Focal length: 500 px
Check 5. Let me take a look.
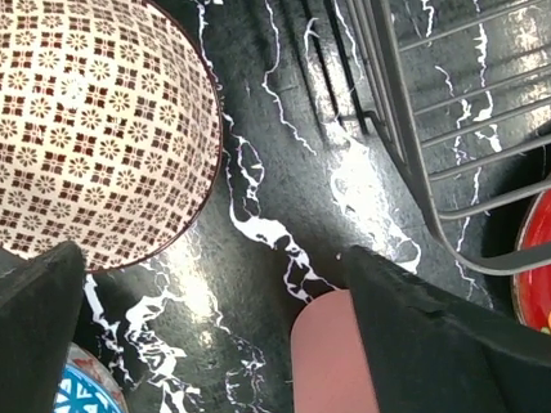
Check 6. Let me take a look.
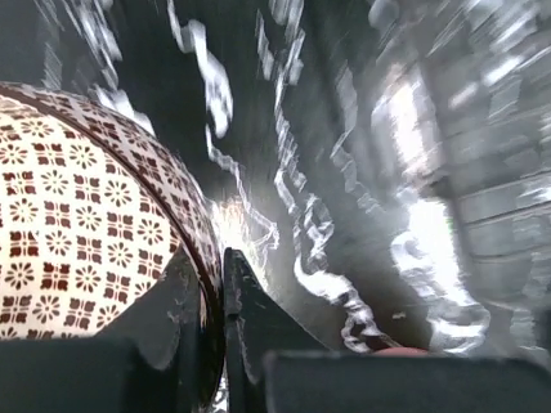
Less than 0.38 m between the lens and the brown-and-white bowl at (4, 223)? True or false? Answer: True
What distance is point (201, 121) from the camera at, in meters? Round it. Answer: 0.27
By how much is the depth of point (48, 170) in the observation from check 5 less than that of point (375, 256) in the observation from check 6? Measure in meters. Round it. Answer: 0.06
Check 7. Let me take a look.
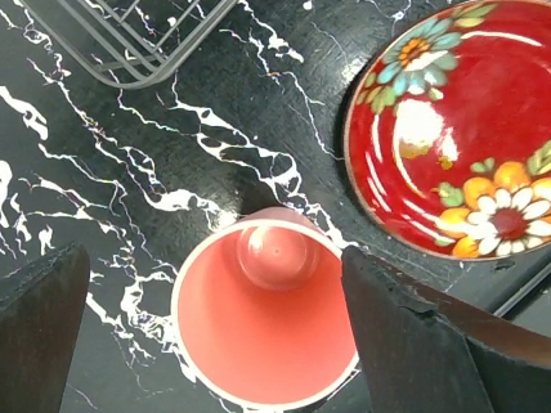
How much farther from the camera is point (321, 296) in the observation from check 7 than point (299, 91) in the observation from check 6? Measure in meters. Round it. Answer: 0.04
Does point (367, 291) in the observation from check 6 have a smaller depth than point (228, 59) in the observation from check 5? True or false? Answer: False
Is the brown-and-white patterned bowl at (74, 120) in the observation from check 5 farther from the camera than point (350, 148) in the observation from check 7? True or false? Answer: False
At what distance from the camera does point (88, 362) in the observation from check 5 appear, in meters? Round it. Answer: 0.23
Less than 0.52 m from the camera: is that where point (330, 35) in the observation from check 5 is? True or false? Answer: True
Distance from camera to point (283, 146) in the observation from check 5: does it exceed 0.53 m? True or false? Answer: False
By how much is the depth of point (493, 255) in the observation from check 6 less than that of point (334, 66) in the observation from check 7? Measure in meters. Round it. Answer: 0.05
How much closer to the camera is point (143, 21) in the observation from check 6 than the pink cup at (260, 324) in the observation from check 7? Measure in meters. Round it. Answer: 0.04
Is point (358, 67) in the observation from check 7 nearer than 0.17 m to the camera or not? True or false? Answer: False
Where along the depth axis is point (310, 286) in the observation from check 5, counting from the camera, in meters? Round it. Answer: 0.28
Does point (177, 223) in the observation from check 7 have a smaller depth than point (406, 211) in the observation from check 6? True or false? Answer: False
